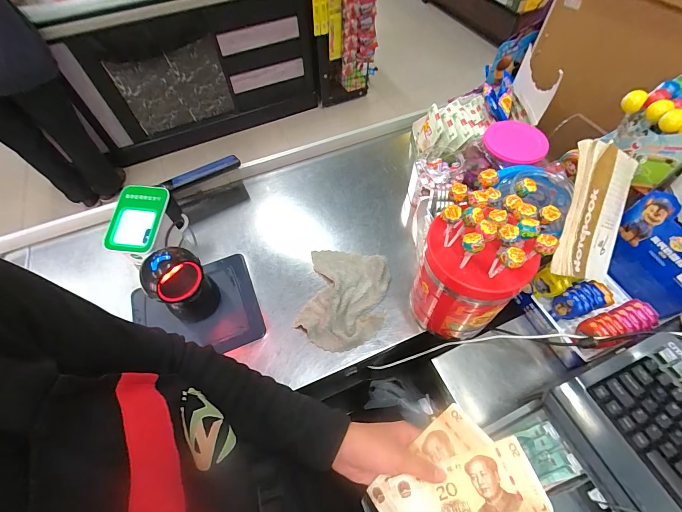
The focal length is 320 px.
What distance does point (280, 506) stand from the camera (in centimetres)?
32.6

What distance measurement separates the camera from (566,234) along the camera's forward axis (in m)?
0.46

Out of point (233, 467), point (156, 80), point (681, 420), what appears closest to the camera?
point (233, 467)

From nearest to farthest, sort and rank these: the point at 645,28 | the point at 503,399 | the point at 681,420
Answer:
the point at 681,420, the point at 503,399, the point at 645,28

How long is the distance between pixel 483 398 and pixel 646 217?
38.0 centimetres

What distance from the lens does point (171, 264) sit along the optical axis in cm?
51.0

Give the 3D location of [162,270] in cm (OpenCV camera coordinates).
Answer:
(-28.3, 2.3, 50.9)

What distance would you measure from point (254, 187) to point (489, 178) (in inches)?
22.24

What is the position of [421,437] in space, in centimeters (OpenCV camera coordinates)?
(8.9, 20.2, 35.7)

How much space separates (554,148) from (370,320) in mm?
547

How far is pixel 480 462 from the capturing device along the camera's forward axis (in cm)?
33.7

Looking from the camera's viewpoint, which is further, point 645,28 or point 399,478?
point 645,28

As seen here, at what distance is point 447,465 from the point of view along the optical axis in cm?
34.5

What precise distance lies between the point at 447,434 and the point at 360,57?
2.34 metres

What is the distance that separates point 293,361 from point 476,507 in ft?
1.10

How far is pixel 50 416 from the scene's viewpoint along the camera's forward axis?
174 mm

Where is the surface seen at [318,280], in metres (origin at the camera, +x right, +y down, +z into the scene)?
(-0.047, 0.050, 0.651)

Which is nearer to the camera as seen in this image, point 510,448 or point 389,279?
point 510,448

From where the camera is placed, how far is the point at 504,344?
576 mm

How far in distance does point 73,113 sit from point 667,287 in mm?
2194

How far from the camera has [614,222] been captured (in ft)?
1.67

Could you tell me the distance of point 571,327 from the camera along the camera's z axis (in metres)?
0.55
